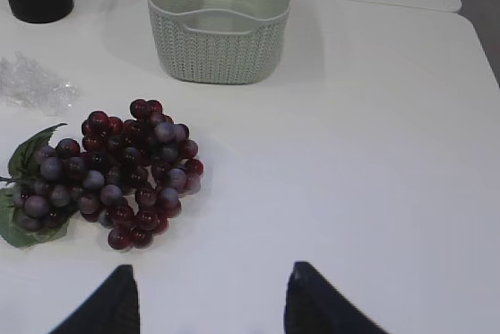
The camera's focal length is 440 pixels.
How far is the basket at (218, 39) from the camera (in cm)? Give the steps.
True size ~ 13.8 cm
Edges: (153, 35), (283, 35)
Size in pixels = 283 - 153 = 130 px
Distance from the camera = focal length * true size / size in pixels = 440 * 13.8 / 130 = 46.7 cm
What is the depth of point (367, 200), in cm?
41.6
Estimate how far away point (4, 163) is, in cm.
42.1
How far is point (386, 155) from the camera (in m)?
0.453
